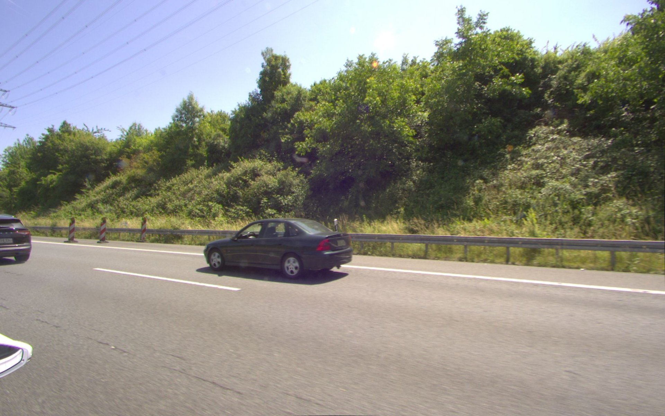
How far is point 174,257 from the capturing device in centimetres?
1260

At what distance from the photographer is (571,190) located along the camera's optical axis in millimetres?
13322

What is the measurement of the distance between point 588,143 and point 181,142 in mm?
33684

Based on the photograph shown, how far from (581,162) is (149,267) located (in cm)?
1748

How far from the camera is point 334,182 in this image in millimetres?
20616

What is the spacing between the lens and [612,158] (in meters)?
14.2

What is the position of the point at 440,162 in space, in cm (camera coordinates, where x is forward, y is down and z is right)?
(1909, -282, 601)

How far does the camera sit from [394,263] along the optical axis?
35.6 feet

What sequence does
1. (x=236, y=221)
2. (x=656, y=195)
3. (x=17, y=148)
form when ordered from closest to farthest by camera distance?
(x=656, y=195)
(x=236, y=221)
(x=17, y=148)

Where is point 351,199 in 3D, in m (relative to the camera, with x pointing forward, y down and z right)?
(20.00, -0.86, 1.06)

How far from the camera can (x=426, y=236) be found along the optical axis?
12341 millimetres

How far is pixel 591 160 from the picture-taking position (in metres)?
14.7

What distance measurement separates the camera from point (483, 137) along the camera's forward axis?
63.8 ft

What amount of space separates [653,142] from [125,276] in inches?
790

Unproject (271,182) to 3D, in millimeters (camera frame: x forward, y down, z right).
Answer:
(21593, -1927, -3910)

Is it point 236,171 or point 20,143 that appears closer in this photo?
point 236,171

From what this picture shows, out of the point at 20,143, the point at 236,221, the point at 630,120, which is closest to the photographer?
the point at 630,120

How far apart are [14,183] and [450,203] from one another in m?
61.7

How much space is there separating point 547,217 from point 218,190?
65.3 ft

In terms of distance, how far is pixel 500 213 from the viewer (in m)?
14.2

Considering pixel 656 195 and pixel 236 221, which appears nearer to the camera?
pixel 656 195

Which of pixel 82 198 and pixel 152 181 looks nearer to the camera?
pixel 152 181

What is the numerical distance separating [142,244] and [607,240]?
2091 centimetres
